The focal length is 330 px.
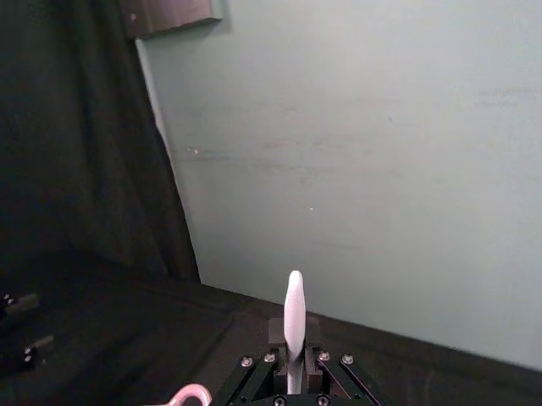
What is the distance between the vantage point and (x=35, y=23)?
70.9 centimetres

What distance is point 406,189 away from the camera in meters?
0.68

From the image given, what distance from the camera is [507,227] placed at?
2.026 feet

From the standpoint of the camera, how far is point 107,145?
85.6 cm

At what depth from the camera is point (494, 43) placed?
526 mm

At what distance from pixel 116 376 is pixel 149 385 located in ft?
0.18

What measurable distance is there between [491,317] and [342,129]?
1.666 feet

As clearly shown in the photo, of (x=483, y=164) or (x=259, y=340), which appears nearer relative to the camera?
(x=259, y=340)

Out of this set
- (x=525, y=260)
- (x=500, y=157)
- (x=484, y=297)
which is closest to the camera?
(x=500, y=157)

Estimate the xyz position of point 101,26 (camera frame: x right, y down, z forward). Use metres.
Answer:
(-0.399, -0.419, 0.780)

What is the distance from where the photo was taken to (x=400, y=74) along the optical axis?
60.5 centimetres

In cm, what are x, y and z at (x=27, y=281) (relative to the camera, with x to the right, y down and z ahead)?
(-53.0, 17.0, 72.0)

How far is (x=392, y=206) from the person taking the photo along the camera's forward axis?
706 millimetres

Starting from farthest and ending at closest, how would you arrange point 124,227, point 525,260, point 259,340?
point 124,227
point 525,260
point 259,340

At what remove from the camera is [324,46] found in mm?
647

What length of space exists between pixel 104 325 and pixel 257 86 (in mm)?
562

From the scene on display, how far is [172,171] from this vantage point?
3.102 feet

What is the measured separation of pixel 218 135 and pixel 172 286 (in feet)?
1.31

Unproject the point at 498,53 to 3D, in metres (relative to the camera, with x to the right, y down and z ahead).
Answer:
(0.365, -0.240, 0.528)

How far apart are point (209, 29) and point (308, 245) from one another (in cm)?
56.1

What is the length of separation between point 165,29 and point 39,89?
1.022ft

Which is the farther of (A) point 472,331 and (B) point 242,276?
(B) point 242,276
